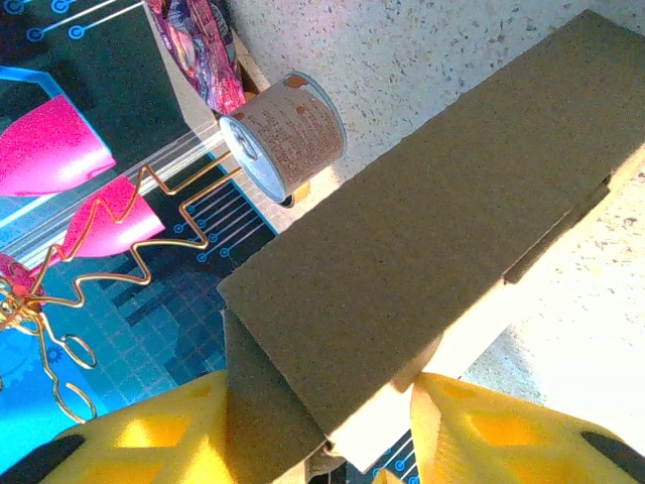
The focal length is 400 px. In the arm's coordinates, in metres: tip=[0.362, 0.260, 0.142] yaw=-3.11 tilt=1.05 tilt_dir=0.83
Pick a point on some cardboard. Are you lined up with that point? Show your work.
Cardboard: at (406, 261)
Going straight down, the gripper lands at: (639, 118)
Offset right in the picture ≈ -0.010 m
Offset up in the picture ≈ 0.015 m, ignoring height (the point only appears below the landing spot because of the viewpoint)
Picture right, in the arm's axes = (cos(yaw), sin(yaw)) = (cos(-3.11), sin(-3.11)) = (-1.000, -0.032)
Picture up, in the arm's axes = (-sin(yaw), cos(yaw)) = (0.032, -1.000)
Move = offset right × picture right + offset up × picture up = -0.010 × (-1.000, -0.032) + 0.015 × (0.032, -1.000) = (0.010, -0.015) m
Goal = tip + move = (0.362, 0.260) + (0.010, -0.015) = (0.372, 0.245) m
Length of the move = √(0.010² + (-0.015)²) = 0.018 m
Lined up (within 0.02 m)? 0.018 < 0.02, so yes
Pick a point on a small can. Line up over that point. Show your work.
Small can: at (285, 135)
Going straight down, the gripper lands at: (639, 118)
Offset right in the picture ≈ -0.151 m
Offset up in the picture ≈ -0.108 m
Picture right, in the arm's axes = (cos(yaw), sin(yaw)) = (cos(-3.11), sin(-3.11)) = (-1.000, -0.032)
Picture up, in the arm's axes = (-sin(yaw), cos(yaw)) = (0.032, -1.000)
Move = offset right × picture right + offset up × picture up = -0.151 × (-1.000, -0.032) + (-0.108) × (0.032, -1.000) = (0.148, 0.113) m
Goal = tip + move = (0.362, 0.260) + (0.148, 0.113) = (0.510, 0.373) m
Length of the move = √(0.148² + 0.113²) = 0.186 m
Lined up already (within 0.02 m)? 0.186 ≥ 0.02, so no
